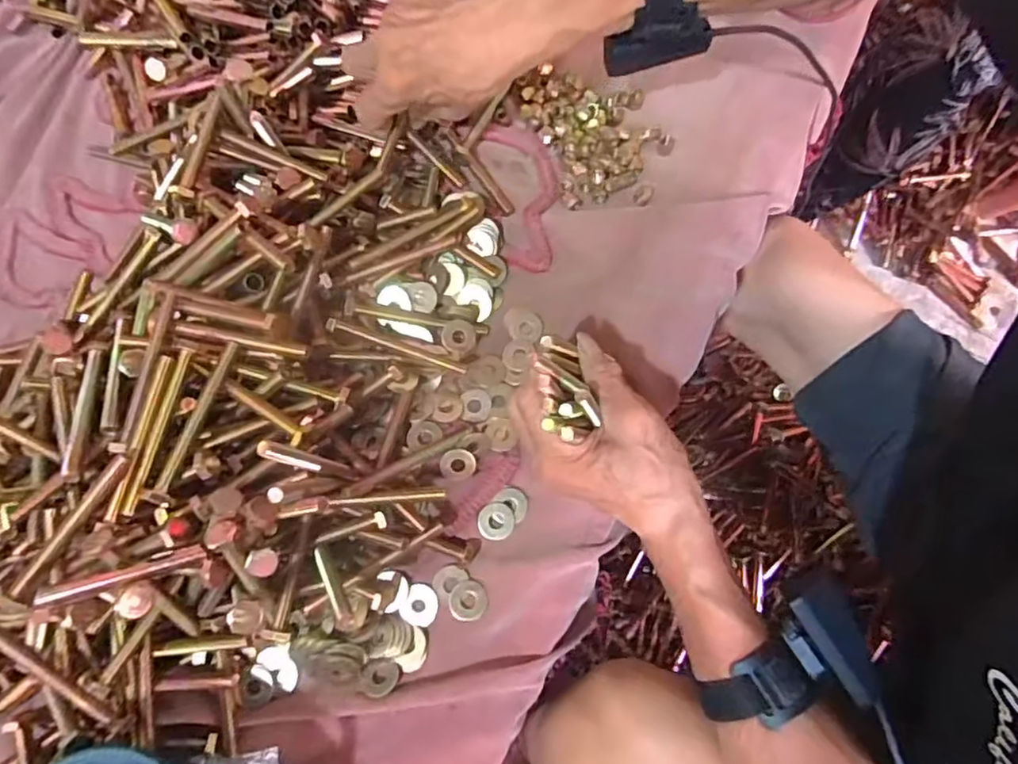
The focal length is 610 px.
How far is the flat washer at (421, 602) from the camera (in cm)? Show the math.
Opposite edges: (430, 587), (411, 624)
Physical size ≈ 2.8 cm
Apparent size = sqrt((430 - 411)^2 + (624 - 587)^2) = 42 px
Distance = focal length * physical size / apparent size = 610 * 2.8 / 42 = 40.7 cm
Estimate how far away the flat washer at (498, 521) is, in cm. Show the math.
Opposite edges: (496, 501), (496, 541)
Physical size ≈ 2.8 cm
Apparent size = 541 - 501 = 40 px
Distance = focal length * physical size / apparent size = 610 * 2.8 / 40 = 42.7 cm
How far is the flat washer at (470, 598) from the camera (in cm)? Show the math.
Opposite edges: (468, 579), (468, 622)
Physical size ≈ 2.9 cm
Apparent size = 622 - 579 = 43 px
Distance = focal length * physical size / apparent size = 610 * 2.9 / 43 = 41.1 cm
